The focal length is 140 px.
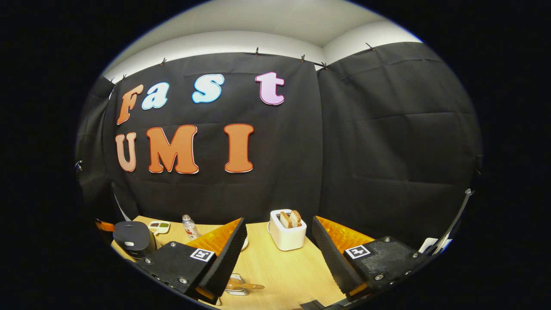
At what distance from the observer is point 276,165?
0.80 metres

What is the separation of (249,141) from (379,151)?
70.3cm

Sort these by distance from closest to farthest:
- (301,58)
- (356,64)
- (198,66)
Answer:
(198,66) → (356,64) → (301,58)

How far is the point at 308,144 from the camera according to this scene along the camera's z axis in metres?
0.85

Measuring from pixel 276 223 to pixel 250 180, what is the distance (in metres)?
0.34

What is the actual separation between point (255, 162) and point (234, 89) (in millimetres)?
503

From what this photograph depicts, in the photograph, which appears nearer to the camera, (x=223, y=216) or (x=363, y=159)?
(x=363, y=159)

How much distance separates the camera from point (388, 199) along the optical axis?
0.48 metres

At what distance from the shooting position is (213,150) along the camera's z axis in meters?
0.69

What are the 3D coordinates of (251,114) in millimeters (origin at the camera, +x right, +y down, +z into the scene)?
(-142, -280, 740)

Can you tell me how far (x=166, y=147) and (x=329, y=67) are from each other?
1.45 m

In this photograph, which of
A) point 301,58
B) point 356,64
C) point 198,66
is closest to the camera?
point 198,66

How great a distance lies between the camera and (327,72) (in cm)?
93.5

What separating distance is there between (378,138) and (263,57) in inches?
36.65

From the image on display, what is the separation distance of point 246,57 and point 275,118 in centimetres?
54.2

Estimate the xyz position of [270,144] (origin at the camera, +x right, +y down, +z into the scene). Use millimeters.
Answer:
(-32, -90, 781)

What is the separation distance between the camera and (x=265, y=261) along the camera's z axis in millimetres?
401

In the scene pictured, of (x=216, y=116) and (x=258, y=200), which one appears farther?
(x=258, y=200)

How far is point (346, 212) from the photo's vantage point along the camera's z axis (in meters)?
0.69

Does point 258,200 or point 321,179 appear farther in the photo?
point 321,179

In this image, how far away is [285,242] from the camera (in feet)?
1.49

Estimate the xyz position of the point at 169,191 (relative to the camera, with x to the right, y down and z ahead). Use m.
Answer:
(-0.650, 0.229, 0.629)

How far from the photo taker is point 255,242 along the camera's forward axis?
1.791 ft
